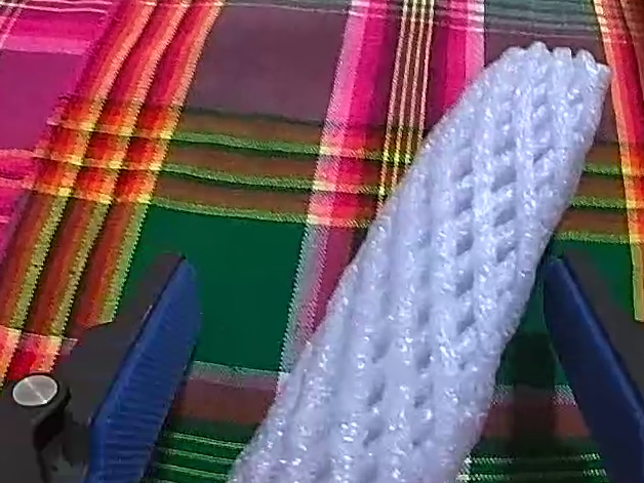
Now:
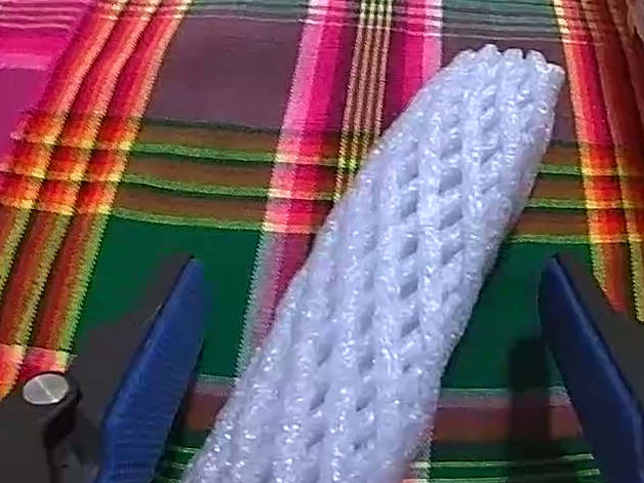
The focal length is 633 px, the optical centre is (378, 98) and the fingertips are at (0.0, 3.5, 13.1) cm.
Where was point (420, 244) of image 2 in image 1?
[474, 241]
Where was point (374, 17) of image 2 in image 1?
[417, 11]
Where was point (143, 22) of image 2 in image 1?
[182, 8]
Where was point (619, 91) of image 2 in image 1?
out of view
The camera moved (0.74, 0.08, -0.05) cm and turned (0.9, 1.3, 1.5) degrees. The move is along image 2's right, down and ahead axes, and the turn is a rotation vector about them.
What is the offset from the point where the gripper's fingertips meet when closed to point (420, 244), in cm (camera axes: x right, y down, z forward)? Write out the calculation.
In image 1: (474, 241)
Lens distortion: small
Without the rotation = (474, 241) rotated by (-0.9, -1.3, -1.5) degrees = (464, 249)
Disparity in x = 464 - 420 = 44 px
Pixels from centre = 464 - 378 = 86 px
Depth = (focal length × move right - pixels from centre × move ahead) / disparity = (633 × 0.74 - 86 × (-0.05)) / 44 = (468.42 - (-4.3)) / 44 = 472.72 / 44 = 10.7 cm
Right of the camera = (x - centre x) × depth / focal length = (420 - 378) × 10.7 / 633 = 0.7 cm
Down from the camera = (y - centre y) × depth / focal length = (244 - 98) × 10.7 / 633 = 2.5 cm
Offset = (right, down, depth) - fingertips = (0.7, 2.5, 10.7) - (0.0, 3.5, 13.1) = (0.7, -1.0, -2.4) cm
Between the fingers? maybe
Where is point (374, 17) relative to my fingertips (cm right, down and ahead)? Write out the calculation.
In image 1: (417, 11)
Lens distortion: small
Without the rotation = (417, 11) rotated by (-0.9, -1.3, -1.5) degrees = (400, 20)
Disparity in x = 400 - 374 = 26 px
Pixels from centre = 400 - 378 = 22 px
Depth = (focal length × move right - pixels from centre × move ahead) / disparity = (633 × 0.74 - 22 × (-0.05)) / 26 = (468.42 - (-1.1)) / 26 = 469.52 / 26 = 18.1 cm
Right of the camera = (x - centre x) × depth / focal length = (374 - 378) × 18.1 / 633 = -0.1 cm
Down from the camera = (y - centre y) × depth / focal length = (17 - 98) × 18.1 / 633 = -2.3 cm
Offset = (right, down, depth) - fingertips = (-0.1, -2.3, 18.1) - (0.0, 3.5, 13.1) = (-0.1, -5.8, 5.0) cm
Between the fingers? no
